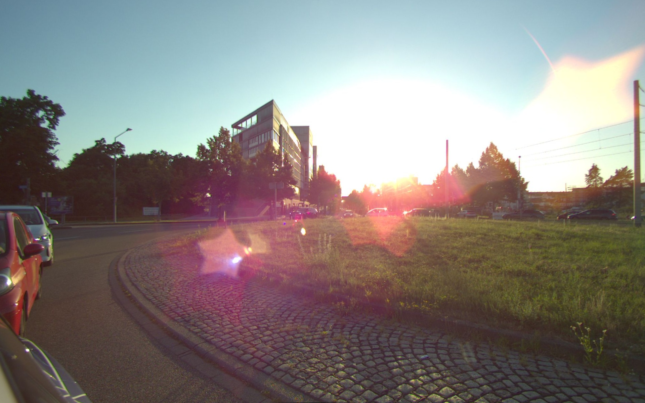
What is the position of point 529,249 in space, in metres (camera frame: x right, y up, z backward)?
(5.57, -1.26, -8.78)

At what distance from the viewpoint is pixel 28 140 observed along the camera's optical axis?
125 feet

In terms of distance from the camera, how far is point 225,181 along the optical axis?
46.9 metres

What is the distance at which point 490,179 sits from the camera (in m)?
67.4

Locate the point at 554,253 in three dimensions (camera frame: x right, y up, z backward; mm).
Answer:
(5577, -1215, -7899)

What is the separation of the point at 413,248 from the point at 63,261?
977 centimetres

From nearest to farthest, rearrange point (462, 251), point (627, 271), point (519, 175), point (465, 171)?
1. point (627, 271)
2. point (462, 251)
3. point (519, 175)
4. point (465, 171)

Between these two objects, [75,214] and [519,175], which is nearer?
[75,214]

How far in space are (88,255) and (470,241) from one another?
11907 millimetres

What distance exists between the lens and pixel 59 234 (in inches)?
828

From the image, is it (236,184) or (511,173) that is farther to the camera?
(511,173)

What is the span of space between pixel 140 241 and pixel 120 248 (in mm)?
2791

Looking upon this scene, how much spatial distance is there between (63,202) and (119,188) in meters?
7.81

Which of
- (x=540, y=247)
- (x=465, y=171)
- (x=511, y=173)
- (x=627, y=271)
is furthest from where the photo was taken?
(x=465, y=171)

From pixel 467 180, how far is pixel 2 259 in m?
76.4

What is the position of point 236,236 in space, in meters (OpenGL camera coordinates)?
(-3.31, -1.45, -13.69)

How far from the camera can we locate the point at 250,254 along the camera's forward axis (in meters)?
8.59

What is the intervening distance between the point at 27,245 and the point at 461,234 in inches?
475

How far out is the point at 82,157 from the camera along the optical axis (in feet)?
201

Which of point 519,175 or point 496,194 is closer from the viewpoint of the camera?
point 519,175

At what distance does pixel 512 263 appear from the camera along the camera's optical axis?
21.8 ft

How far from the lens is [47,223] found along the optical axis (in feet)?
30.5

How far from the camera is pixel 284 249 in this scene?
9268 mm
